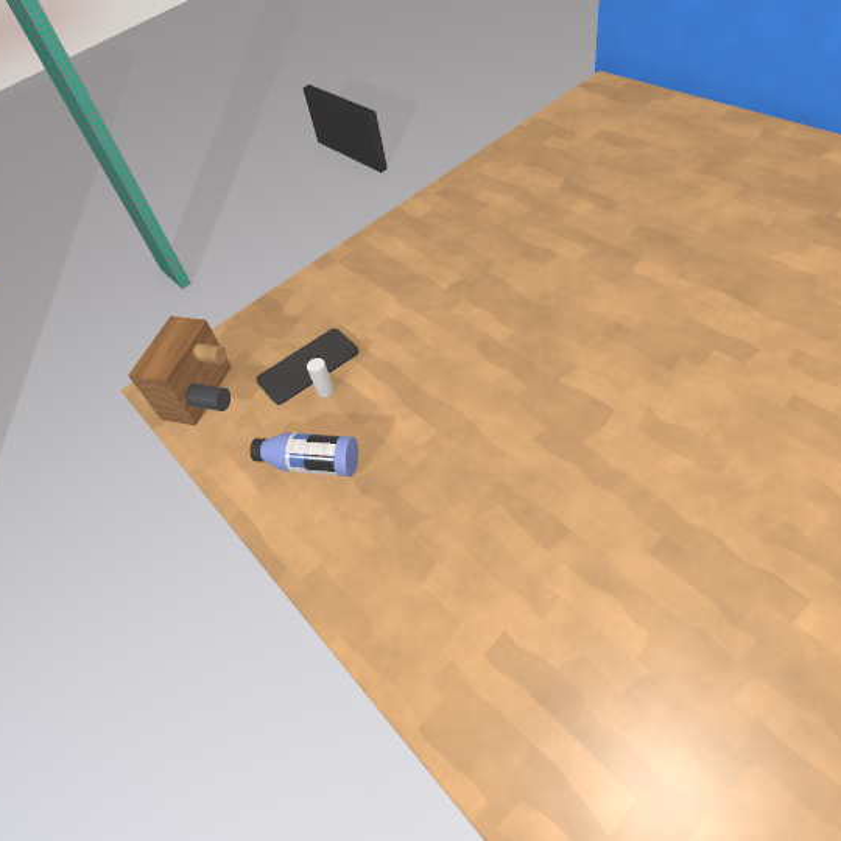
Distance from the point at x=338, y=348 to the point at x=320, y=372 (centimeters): 9.2
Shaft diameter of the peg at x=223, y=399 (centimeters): 3.2
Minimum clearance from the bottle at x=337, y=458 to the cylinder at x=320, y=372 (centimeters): 8.6
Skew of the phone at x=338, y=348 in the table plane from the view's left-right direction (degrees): 38
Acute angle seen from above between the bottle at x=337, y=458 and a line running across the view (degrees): 10
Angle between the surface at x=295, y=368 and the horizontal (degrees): 0
